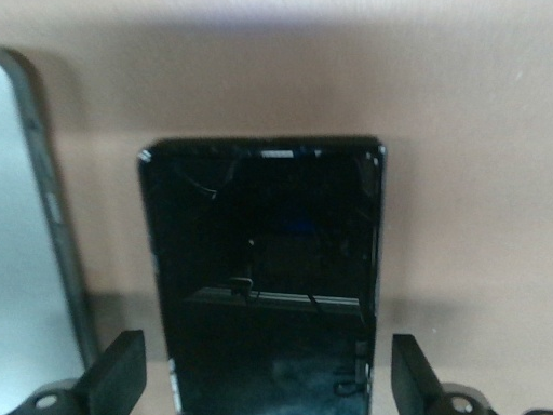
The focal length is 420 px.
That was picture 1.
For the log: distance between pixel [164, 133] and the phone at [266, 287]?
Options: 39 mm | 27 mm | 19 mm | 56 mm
56 mm

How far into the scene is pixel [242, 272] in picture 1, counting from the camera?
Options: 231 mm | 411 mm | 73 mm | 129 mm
129 mm

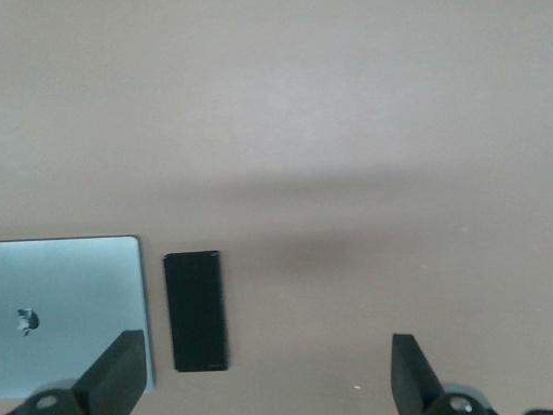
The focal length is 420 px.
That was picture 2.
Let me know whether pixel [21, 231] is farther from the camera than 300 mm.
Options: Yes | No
Yes

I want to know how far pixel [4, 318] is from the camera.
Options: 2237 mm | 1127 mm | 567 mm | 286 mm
567 mm

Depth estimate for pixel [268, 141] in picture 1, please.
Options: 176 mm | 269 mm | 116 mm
116 mm

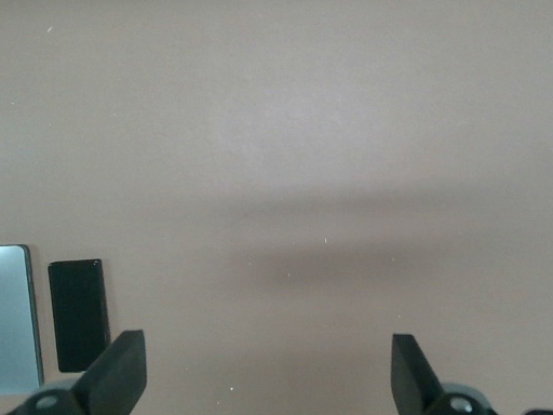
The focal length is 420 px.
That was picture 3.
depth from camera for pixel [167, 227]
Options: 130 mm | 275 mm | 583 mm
583 mm

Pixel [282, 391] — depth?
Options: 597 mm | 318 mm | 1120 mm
597 mm

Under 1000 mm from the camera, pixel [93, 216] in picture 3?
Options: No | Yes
Yes

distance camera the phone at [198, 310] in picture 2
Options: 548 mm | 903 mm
548 mm

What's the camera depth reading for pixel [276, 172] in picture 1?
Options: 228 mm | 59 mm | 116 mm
116 mm

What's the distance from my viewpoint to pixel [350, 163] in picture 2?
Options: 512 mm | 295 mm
512 mm

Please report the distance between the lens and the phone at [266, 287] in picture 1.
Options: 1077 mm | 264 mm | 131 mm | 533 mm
131 mm

